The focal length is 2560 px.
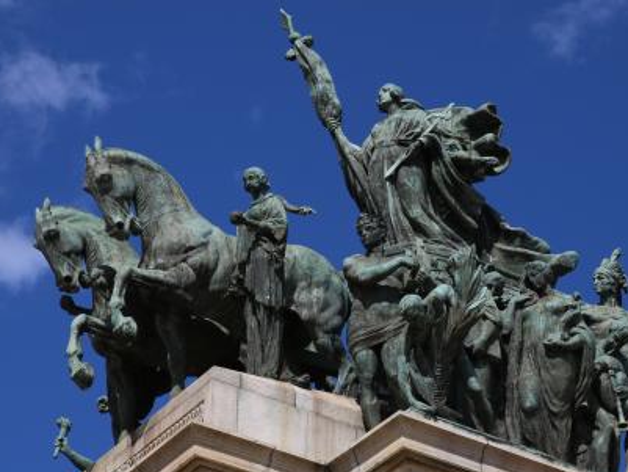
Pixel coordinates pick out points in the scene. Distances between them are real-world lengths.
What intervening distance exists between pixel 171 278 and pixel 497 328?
3.48 metres

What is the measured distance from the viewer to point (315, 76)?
28.8 meters

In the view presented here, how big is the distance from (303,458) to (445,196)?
4032mm

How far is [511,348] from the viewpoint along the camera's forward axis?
88.1 ft

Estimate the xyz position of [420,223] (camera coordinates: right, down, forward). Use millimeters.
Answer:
(1136, -134, 27325)

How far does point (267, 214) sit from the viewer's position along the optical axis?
88.5 feet

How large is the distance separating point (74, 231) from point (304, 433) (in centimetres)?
404

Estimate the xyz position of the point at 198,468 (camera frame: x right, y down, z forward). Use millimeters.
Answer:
(-1114, 2228, 24696)

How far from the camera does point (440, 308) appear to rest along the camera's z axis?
2569cm

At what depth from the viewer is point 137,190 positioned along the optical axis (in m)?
28.1

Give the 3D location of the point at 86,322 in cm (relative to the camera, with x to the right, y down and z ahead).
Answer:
(-238, 90, 2694)

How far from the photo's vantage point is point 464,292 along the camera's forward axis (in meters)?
26.2

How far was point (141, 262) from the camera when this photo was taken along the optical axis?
90.9 ft

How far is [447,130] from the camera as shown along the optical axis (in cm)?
2807

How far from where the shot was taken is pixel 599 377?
27082 mm

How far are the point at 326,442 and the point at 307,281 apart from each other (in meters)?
2.27

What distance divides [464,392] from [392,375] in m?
1.10

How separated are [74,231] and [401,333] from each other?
4340 millimetres
